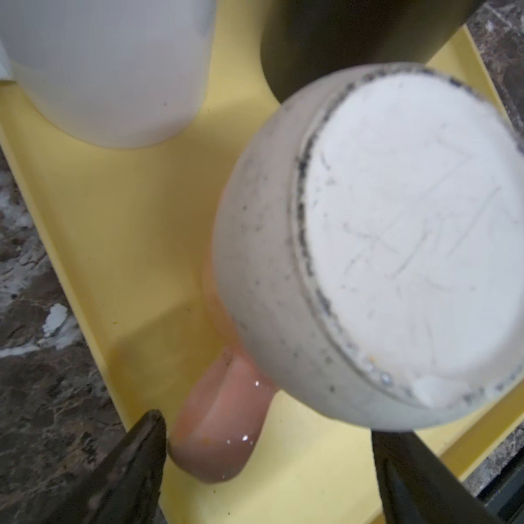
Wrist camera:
Prompt: In this shot, which object is farther from the gripper's fingertips, the cream mug at (384, 248) or the black cylindrical mug at (323, 37)?
Response: black cylindrical mug

Prompt: For the white glazed mug at (108, 62) to reach the cream mug at (384, 248), which vertical direction in the image does it need to move?
Response: down

Prompt: Taking the white glazed mug at (108, 62) as the reference, is the cream mug at (384, 248) farther or closer from the camera's point of view?
Response: closer

